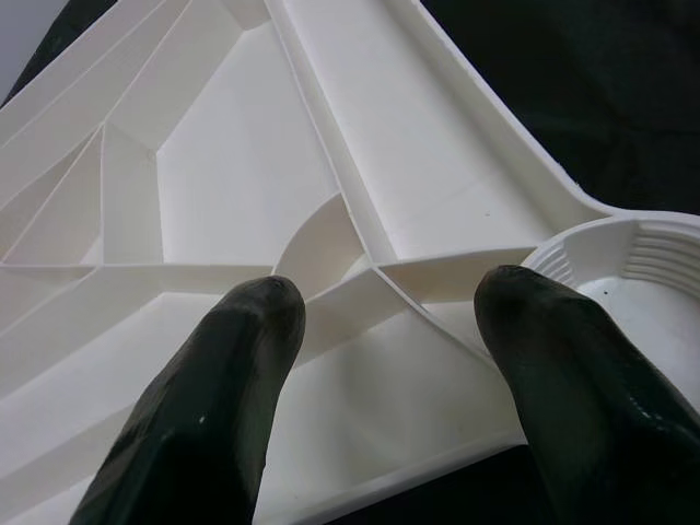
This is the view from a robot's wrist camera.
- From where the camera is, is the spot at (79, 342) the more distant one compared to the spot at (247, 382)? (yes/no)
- yes
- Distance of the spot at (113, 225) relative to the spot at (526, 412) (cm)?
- 18.8 cm
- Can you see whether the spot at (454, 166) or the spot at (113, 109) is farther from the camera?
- the spot at (113, 109)
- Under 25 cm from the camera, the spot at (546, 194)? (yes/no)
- yes
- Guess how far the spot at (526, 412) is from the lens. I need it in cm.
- 8.3 cm
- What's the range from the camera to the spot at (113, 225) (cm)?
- 20.0 cm
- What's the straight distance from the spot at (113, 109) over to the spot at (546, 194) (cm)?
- 22.1 cm
